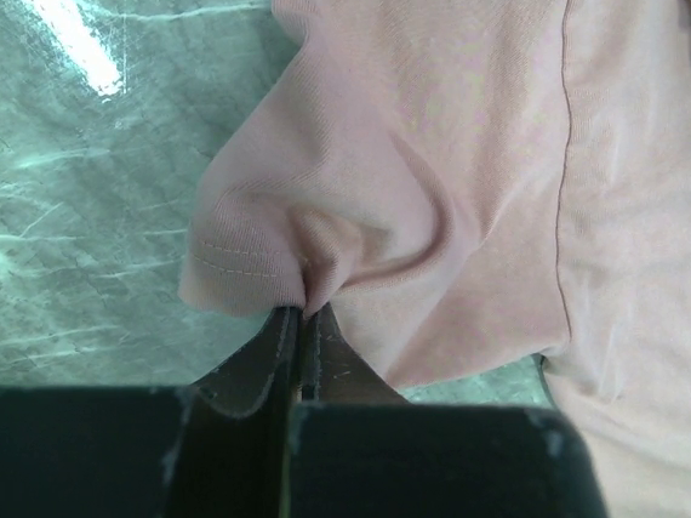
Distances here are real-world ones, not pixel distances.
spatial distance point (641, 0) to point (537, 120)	5.0 cm
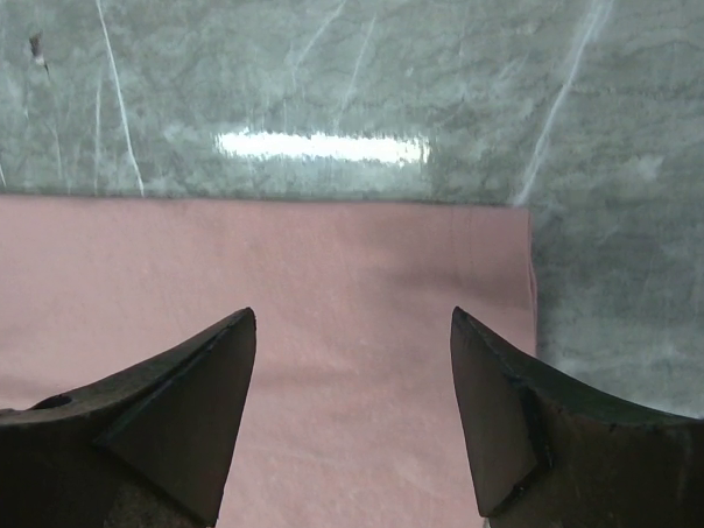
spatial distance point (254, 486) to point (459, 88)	22.7 cm
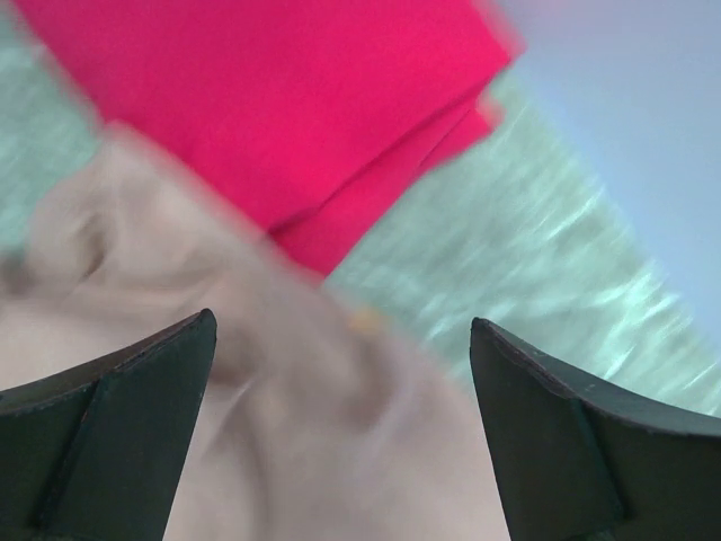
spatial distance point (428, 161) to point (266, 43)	10.9 cm
